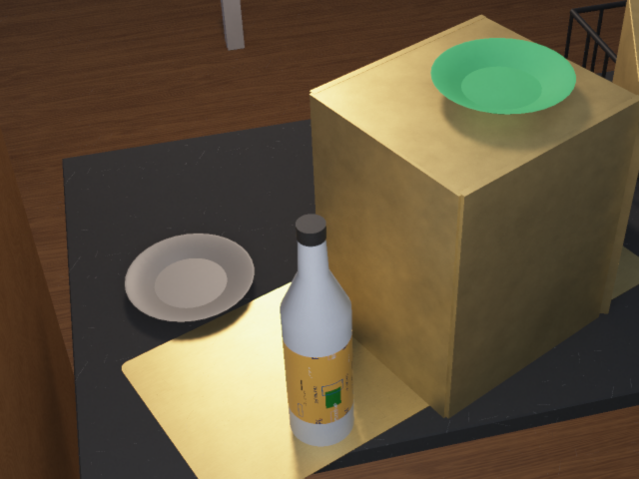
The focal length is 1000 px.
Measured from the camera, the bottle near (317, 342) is one hundred four centimetres away.
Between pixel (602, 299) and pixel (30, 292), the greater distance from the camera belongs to pixel (30, 292).
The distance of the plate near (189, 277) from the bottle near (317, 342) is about thirty-eight centimetres.
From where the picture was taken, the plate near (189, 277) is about one hundred thirty-seven centimetres away.
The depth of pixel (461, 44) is one hundred thirteen centimetres.
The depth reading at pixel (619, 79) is one hundred twenty-six centimetres.
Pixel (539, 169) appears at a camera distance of one hundred one centimetres.
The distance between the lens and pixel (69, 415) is one hundred seventy-five centimetres.
